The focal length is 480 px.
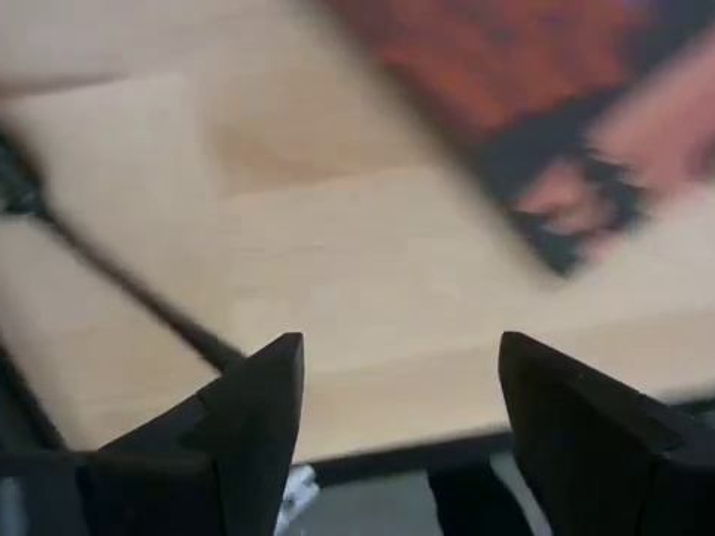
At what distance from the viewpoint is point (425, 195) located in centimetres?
18.2

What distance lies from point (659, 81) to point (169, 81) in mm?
167

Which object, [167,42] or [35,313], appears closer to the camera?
[167,42]

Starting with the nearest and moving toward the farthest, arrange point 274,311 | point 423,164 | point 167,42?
1. point 167,42
2. point 423,164
3. point 274,311

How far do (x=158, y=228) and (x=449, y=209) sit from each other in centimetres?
10.9

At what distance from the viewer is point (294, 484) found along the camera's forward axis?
9.68 inches

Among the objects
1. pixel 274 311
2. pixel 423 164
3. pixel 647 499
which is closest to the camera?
pixel 647 499

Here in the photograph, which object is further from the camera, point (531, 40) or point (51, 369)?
point (51, 369)

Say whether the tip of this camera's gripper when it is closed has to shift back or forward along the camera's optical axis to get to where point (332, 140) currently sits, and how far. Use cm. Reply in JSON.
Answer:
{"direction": "forward", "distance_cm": 6.0}

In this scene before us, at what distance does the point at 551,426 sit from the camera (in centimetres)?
8.3

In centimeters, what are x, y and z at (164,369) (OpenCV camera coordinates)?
(-8.3, 4.4, 20.8)

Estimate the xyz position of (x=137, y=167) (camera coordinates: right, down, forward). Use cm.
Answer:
(-7.6, -3.5, 16.7)

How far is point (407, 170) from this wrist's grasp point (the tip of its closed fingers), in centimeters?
8.7

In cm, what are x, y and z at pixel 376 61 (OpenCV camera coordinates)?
(0.6, -6.7, 15.7)

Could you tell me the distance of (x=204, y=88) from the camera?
0.157 m

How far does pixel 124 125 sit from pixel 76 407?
0.129 m

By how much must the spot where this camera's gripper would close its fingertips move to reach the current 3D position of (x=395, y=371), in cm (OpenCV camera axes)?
(0.6, 2.7, 11.2)

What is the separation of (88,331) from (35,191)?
6.0 cm

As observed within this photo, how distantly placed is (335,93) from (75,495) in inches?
5.80

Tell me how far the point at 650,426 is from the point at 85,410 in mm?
224

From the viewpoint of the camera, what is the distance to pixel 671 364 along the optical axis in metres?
0.237

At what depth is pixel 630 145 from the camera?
177 mm

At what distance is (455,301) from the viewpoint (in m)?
0.206

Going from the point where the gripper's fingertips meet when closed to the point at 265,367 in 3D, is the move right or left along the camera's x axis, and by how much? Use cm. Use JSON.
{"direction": "left", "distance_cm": 2.8}

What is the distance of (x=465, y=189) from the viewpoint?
0.181 meters

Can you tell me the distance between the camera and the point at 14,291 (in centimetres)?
18.4

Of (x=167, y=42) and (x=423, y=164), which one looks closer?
(x=167, y=42)
